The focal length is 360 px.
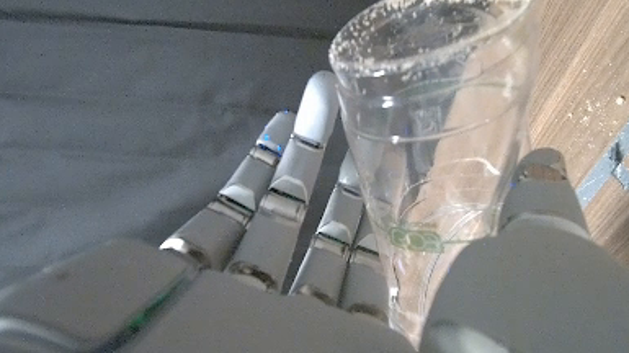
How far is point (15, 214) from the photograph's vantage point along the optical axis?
0.592 metres

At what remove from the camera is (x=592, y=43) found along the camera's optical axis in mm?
338

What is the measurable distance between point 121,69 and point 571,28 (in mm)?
517

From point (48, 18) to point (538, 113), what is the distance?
560 millimetres

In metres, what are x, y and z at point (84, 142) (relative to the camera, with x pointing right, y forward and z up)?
(-0.311, 0.540, 0.039)

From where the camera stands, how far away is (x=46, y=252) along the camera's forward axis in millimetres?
641

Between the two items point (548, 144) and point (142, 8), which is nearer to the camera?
point (548, 144)

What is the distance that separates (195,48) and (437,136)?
1.480 ft

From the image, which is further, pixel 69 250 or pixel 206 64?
pixel 69 250

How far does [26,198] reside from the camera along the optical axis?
0.578 m

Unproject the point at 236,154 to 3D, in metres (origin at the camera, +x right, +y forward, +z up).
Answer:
(-0.117, 0.582, 0.029)

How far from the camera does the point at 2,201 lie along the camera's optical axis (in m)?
0.576

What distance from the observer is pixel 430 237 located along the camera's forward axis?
10.7 cm

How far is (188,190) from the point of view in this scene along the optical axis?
60.7cm

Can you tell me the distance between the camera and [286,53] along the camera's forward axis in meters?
0.500

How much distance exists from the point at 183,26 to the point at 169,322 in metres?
0.468

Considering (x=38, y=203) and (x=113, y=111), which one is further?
(x=38, y=203)

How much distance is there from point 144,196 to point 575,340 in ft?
2.080

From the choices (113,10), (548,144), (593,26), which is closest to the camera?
(593,26)

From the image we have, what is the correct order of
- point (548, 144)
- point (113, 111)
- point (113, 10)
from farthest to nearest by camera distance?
point (113, 111), point (113, 10), point (548, 144)

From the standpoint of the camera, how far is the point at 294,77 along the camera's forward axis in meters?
0.522

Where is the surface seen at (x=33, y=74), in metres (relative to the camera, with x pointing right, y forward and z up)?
(-0.329, 0.482, 0.109)

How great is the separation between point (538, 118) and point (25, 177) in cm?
68.4
